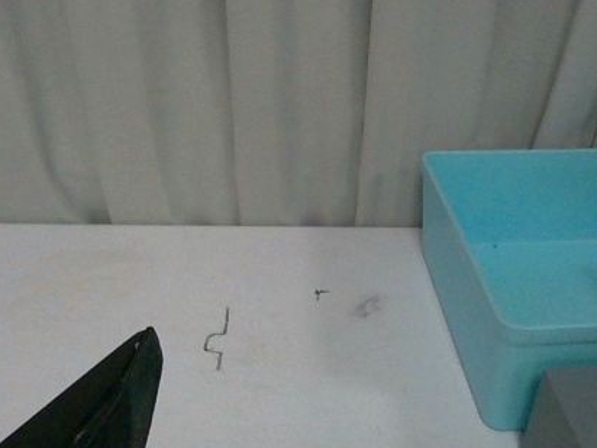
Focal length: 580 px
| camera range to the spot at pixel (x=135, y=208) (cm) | 60.5 |
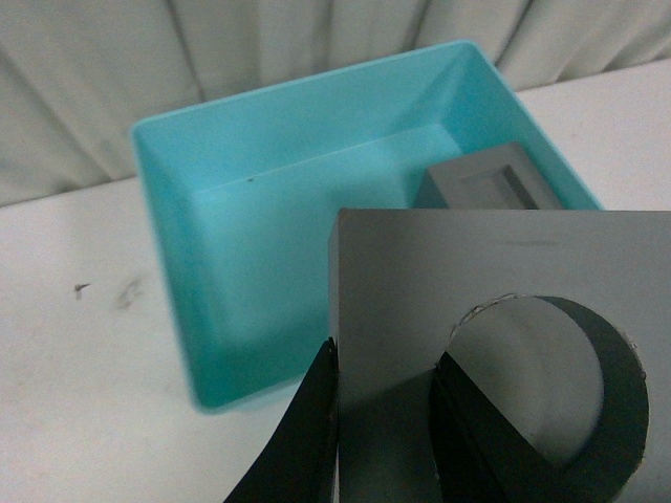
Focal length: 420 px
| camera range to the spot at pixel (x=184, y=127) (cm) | 34.0 |
